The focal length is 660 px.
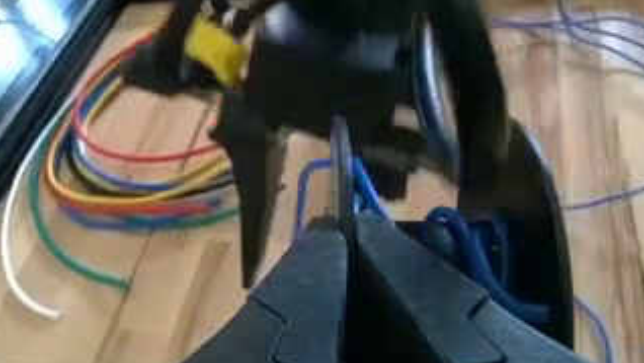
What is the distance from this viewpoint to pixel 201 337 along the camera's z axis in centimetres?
38.8

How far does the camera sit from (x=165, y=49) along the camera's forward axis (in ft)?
0.944

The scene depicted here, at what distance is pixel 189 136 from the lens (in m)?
0.506

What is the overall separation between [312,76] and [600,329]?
221mm

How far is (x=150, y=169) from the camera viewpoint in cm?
48.4

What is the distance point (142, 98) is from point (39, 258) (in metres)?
0.167

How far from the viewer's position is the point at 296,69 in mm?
232

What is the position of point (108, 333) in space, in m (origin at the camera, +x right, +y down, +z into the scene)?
(-0.132, 0.093, 0.401)

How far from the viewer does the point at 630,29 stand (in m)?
0.498

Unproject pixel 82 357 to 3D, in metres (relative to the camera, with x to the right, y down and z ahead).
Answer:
(-0.146, 0.107, 0.393)

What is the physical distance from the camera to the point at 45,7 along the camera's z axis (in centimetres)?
250.2

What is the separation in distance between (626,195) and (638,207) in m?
0.011

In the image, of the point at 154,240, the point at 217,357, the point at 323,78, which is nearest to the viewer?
the point at 217,357

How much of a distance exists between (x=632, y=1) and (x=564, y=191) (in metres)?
0.203

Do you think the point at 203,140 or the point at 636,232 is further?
the point at 203,140

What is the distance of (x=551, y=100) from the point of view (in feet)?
1.526

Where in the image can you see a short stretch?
(367, 187)

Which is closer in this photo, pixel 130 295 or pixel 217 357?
pixel 217 357
